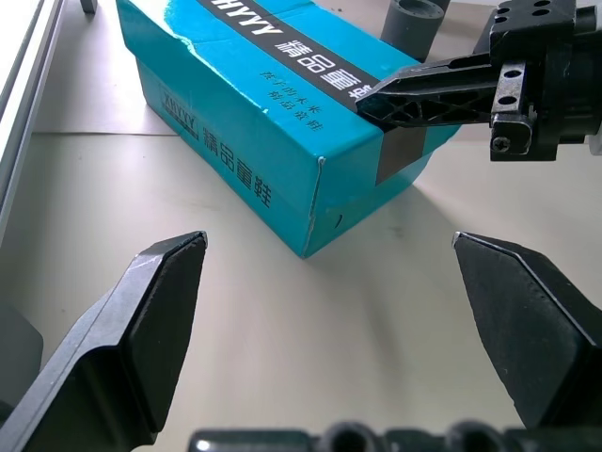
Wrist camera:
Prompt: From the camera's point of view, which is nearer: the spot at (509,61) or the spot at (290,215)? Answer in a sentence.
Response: The spot at (509,61) is nearer.

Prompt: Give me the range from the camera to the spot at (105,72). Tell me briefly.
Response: Around 345 millimetres.

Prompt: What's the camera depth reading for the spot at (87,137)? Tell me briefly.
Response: 291 millimetres or so.

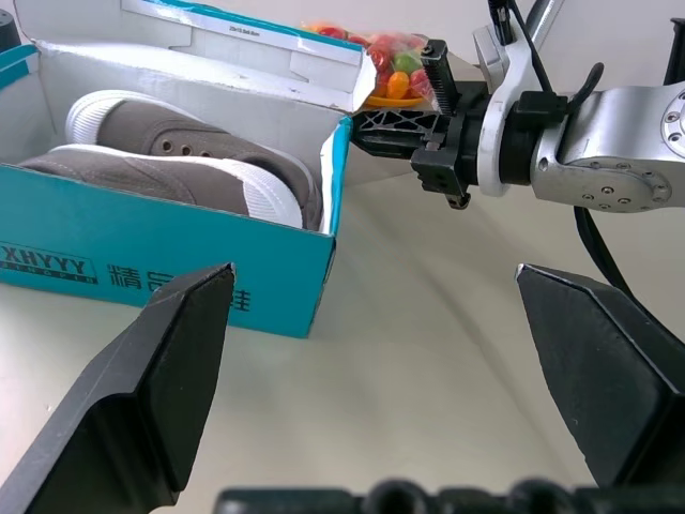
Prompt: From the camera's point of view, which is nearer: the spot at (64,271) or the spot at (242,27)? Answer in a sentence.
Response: The spot at (64,271) is nearer.

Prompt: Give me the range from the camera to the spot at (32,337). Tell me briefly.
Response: Around 201 millimetres.

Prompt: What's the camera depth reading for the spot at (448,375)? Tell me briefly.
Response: 246 millimetres or so.

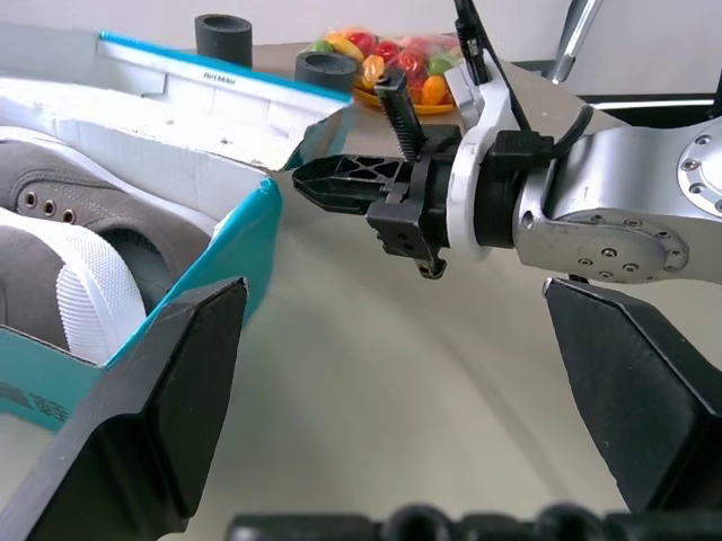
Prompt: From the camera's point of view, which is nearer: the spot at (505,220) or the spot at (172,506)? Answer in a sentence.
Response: The spot at (172,506) is nearer.

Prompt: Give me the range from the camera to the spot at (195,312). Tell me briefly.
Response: Around 76 millimetres.

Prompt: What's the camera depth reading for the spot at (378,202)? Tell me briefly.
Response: 221 millimetres or so.

